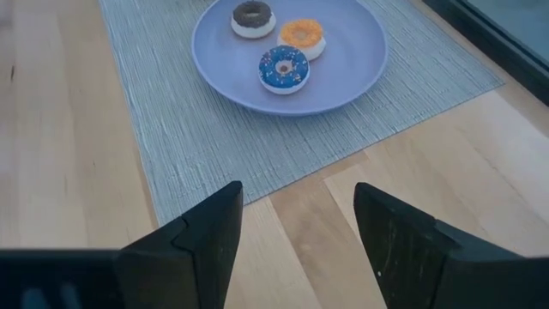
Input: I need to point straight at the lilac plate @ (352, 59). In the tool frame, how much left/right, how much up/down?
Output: right: 2.9 in; up: 1.8 in
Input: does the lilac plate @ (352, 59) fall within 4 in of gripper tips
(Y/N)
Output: N
